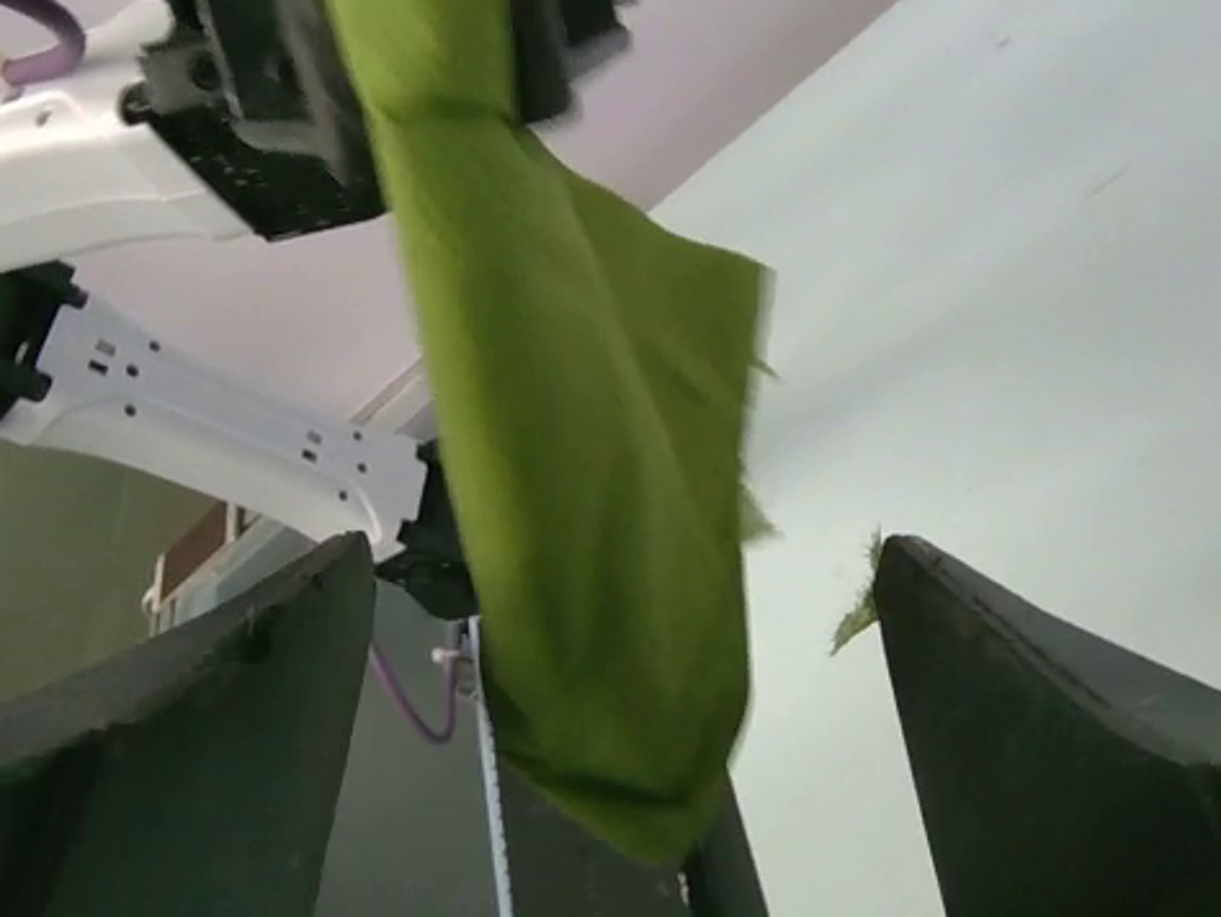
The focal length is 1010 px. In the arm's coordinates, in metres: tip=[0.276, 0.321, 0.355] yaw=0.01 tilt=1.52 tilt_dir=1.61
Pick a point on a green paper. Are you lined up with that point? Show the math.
Green paper: at (586, 336)
Spot straight below the gripper: (1207, 899)
Gap right in the image ≈ 0.031 m (as if seen from straight overhead; perspective puts the point's pixel left of the landing spot)
Gap up in the image ≈ -0.006 m (as if seen from straight overhead; perspective puts the point's pixel above the landing spot)
Image right, in the arm's axes = (cos(yaw), sin(yaw)) = (cos(0.01), sin(0.01)) = (1.000, 0.010)
Image up, in the arm's axes = (-sin(yaw), cos(yaw)) = (-0.010, 1.000)
Move = gap right · image right + gap up · image up = 0.031 · (1.000, 0.010) + (-0.006) · (-0.010, 1.000) = (0.031, -0.006) m
New position = tip + move = (0.276, 0.321) + (0.031, -0.006) = (0.307, 0.315) m
Distance to move = √(0.031² + (-0.006)²) = 0.032 m
Lined up (within 0.02 m)? 0.032 ≥ 0.02, so no
